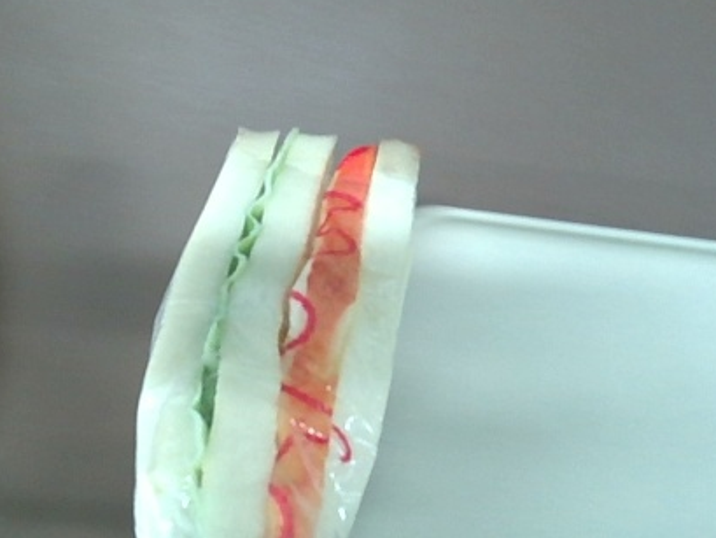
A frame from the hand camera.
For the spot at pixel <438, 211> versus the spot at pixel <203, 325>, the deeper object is the spot at pixel <438, 211>.
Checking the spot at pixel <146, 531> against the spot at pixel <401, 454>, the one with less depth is the spot at pixel <146, 531>.
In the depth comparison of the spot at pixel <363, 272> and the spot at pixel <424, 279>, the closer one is the spot at pixel <363, 272>.
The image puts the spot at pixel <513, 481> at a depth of 28.4cm.
